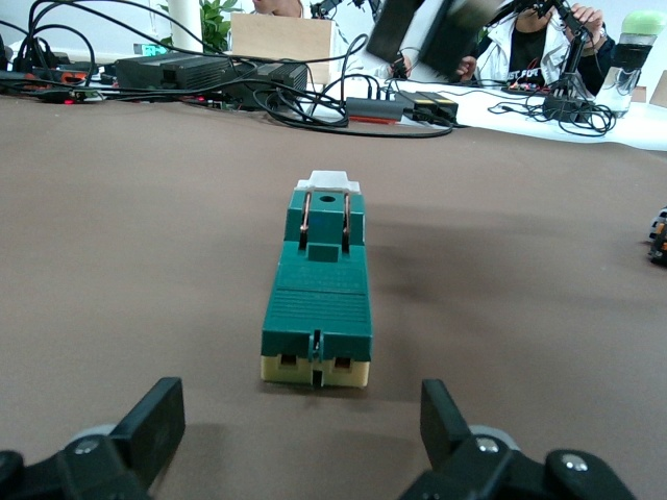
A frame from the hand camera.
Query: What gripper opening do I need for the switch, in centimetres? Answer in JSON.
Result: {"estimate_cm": 4.2}
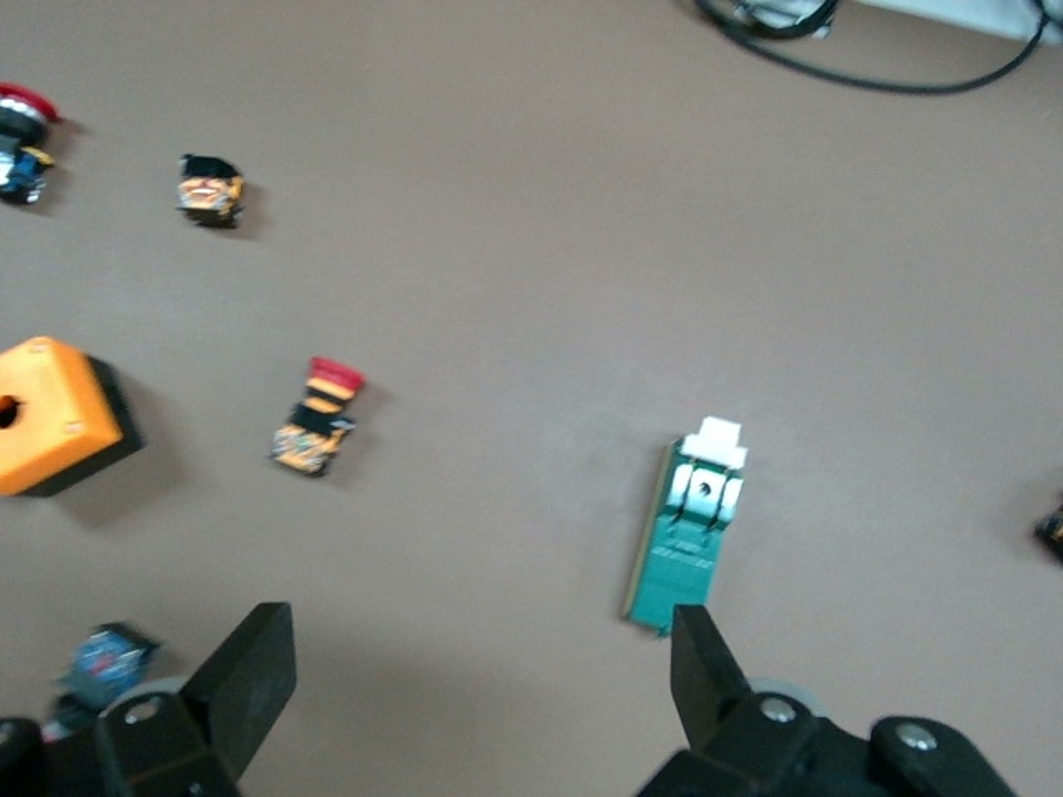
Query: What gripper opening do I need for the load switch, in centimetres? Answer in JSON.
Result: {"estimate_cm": 4.7}
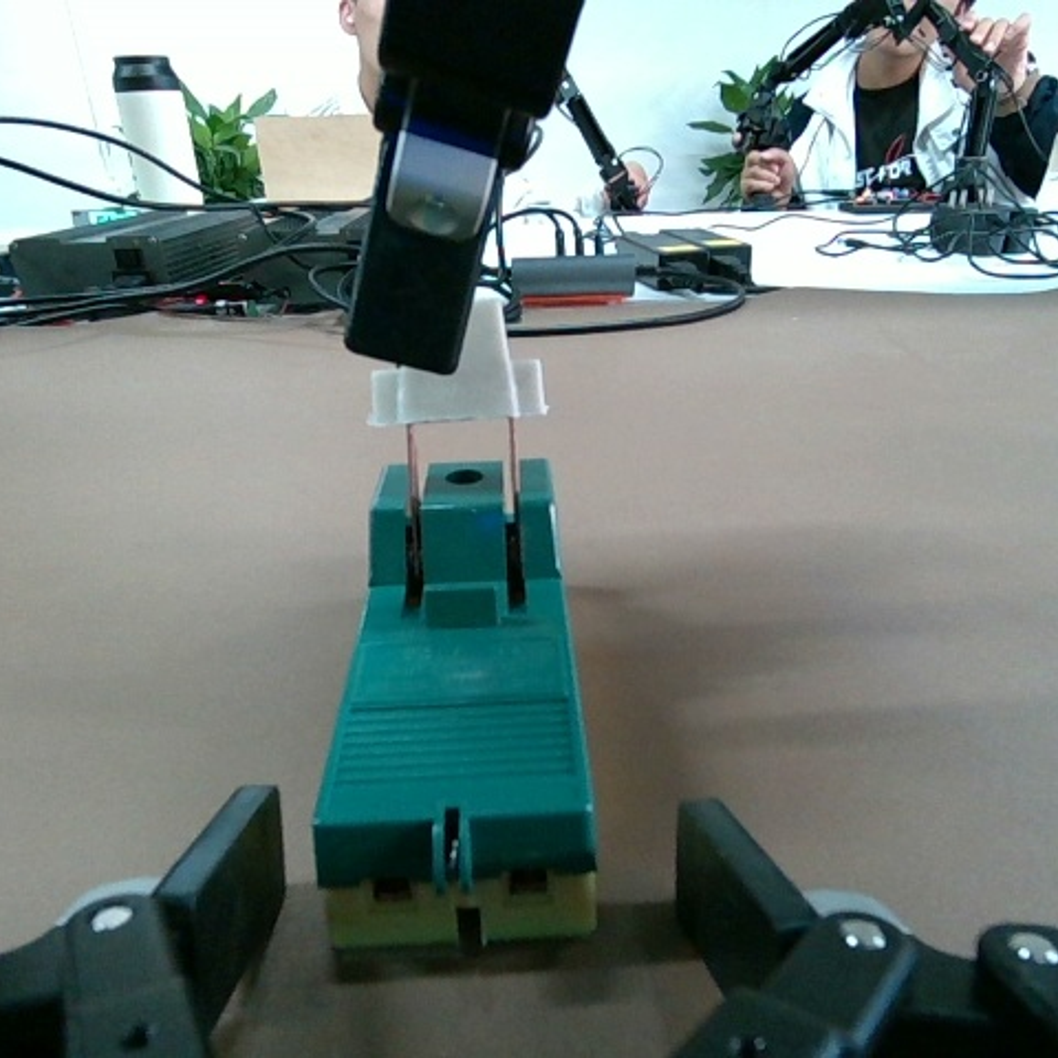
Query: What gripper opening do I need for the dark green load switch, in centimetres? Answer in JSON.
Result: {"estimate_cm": 4.3}
